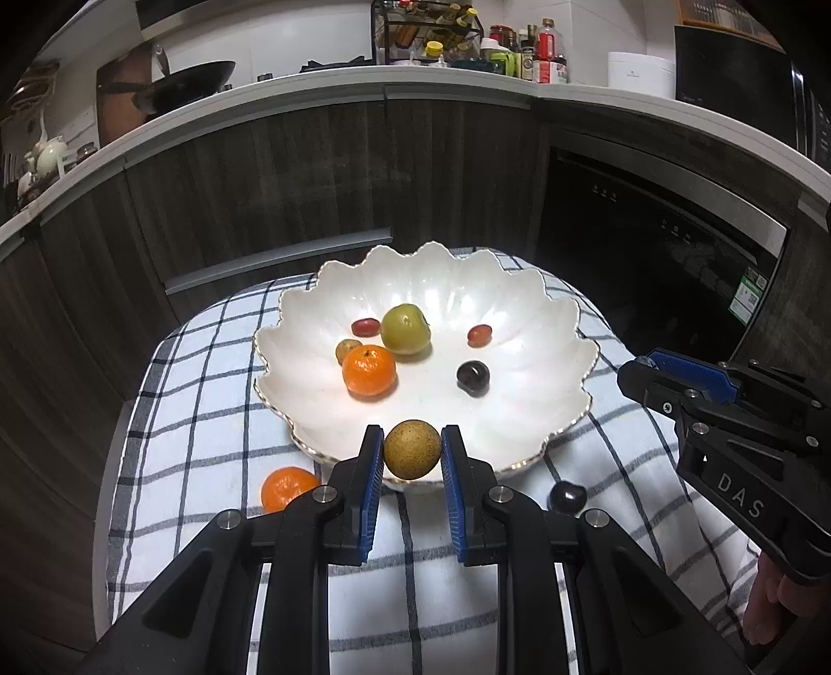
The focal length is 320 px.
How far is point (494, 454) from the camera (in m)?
0.217
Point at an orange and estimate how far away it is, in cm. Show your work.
Position in the image: (367, 366)
Edge pixels: (342, 370), (396, 370)
Apparent size = 396 - 342 = 54 px
Real size ≈ 4.5 cm
Distance = focal length * real size / apparent size = 320 * 4.5 / 54 = 26.7 cm
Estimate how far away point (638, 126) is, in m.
0.355
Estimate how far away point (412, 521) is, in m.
0.199
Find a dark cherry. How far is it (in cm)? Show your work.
Position in the image: (474, 376)
Edge pixels: (473, 360), (473, 395)
Apparent size = 395 - 360 = 35 px
Real size ≈ 3.0 cm
Distance = focal length * real size / apparent size = 320 * 3.0 / 35 = 27.4 cm
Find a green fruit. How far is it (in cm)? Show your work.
Position in the image: (405, 329)
Edge pixels: (394, 307), (414, 353)
Apparent size = sqrt((414 - 394)^2 + (353 - 307)^2) = 50 px
Real size ≈ 4.6 cm
Distance = focal length * real size / apparent size = 320 * 4.6 / 50 = 29.4 cm
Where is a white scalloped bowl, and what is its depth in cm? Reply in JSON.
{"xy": [538, 362], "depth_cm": 28.1}
